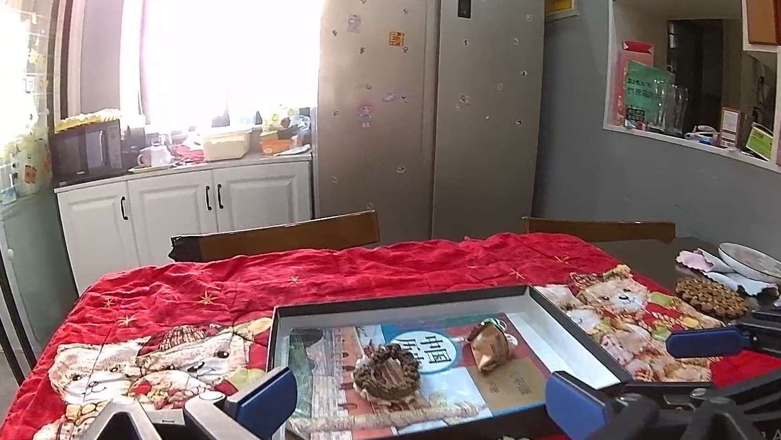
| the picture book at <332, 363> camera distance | 39.7 cm |
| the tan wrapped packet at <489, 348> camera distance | 39.4 cm |
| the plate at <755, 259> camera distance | 70.5 cm |
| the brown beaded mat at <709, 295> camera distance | 59.7 cm |
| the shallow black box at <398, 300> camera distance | 47.1 cm |
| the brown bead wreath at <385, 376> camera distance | 36.6 cm |
